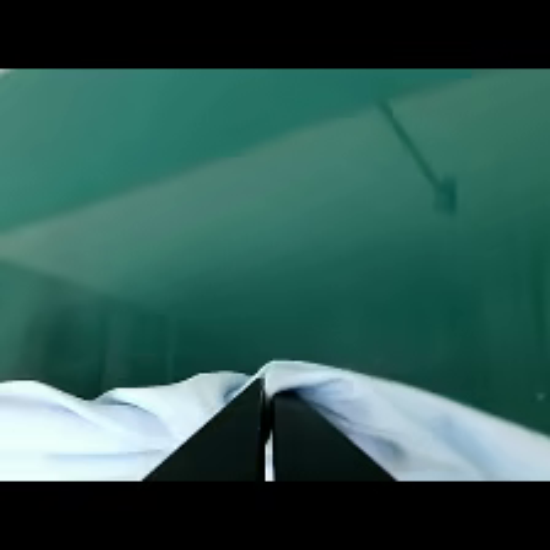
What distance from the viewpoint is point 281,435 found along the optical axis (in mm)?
150

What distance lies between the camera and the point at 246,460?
137mm

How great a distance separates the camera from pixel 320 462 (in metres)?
0.133

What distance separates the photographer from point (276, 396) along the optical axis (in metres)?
0.177

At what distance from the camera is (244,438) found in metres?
0.147

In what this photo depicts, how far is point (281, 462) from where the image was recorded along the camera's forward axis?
13.7cm

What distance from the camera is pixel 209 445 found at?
0.143 metres

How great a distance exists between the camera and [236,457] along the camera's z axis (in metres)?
0.137
